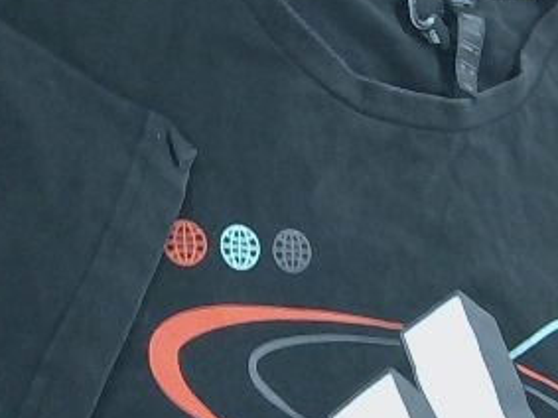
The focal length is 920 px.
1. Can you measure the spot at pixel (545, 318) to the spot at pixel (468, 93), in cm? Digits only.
11.2
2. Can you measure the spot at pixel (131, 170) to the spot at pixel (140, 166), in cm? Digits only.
0.4
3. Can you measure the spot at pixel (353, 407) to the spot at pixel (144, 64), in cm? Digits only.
16.1
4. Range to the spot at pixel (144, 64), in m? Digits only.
0.367
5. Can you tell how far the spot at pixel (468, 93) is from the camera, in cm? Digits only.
42.9
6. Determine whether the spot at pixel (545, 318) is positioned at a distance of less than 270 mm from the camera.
No.
